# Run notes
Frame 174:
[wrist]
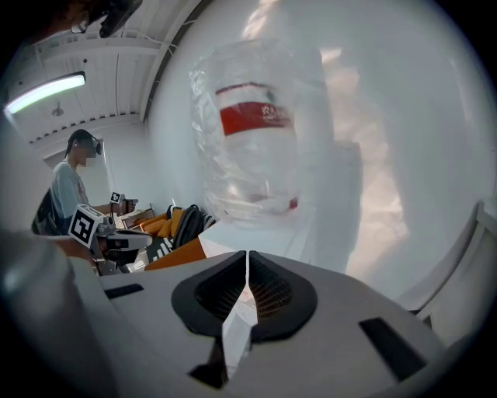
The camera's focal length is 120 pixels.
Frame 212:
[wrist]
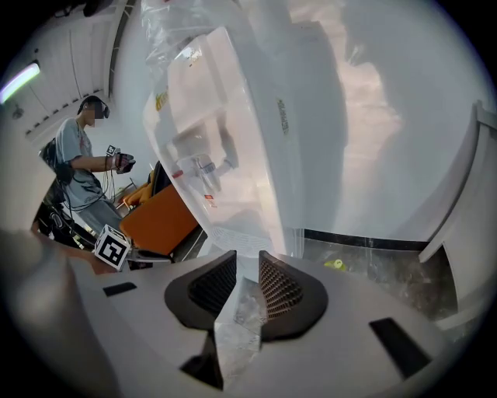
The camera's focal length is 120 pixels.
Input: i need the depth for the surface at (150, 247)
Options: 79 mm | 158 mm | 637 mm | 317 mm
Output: 637 mm
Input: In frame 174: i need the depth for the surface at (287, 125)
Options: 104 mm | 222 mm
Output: 222 mm
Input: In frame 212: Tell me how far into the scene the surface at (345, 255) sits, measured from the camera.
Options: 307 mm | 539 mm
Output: 539 mm
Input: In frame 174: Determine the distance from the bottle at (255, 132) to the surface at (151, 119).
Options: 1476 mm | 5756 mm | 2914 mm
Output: 2914 mm
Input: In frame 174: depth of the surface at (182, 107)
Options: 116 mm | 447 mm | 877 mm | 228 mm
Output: 877 mm
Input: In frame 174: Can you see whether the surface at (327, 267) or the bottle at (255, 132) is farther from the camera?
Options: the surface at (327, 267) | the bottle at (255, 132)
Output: the surface at (327, 267)
